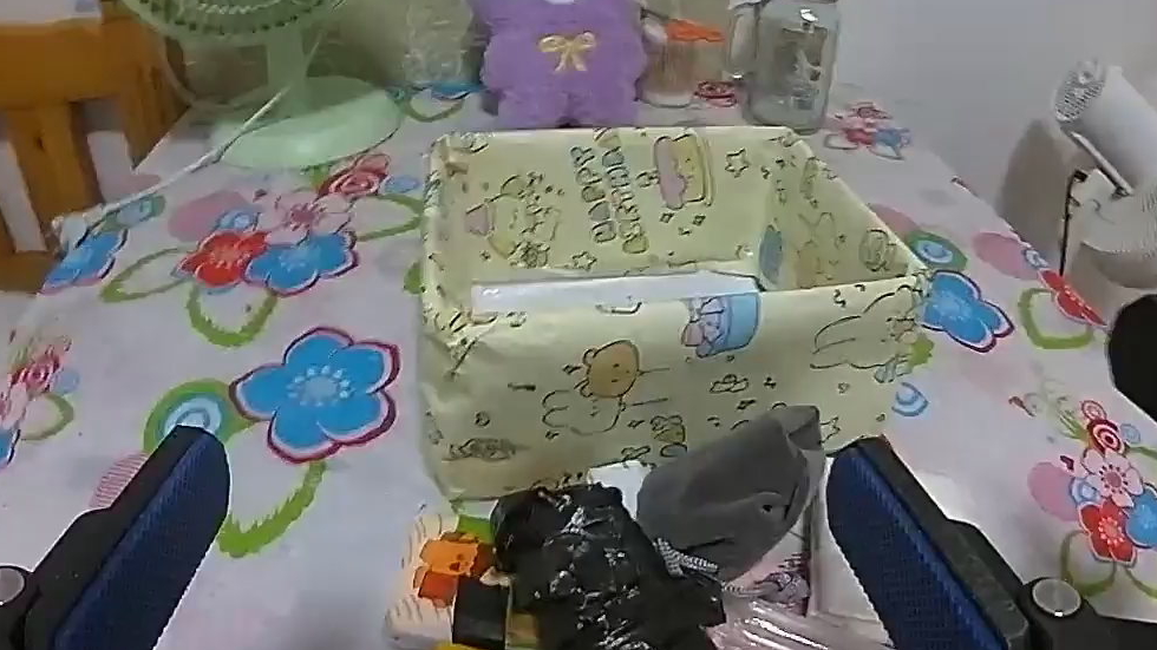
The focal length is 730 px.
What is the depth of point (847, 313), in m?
0.25
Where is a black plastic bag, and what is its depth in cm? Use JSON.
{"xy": [625, 628], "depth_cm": 18.3}
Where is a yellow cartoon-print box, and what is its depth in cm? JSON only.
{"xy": [527, 399], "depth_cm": 24.2}
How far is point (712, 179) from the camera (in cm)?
38.2
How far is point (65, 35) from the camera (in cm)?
61.4
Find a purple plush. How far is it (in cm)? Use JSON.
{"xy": [566, 58], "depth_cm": 57.8}
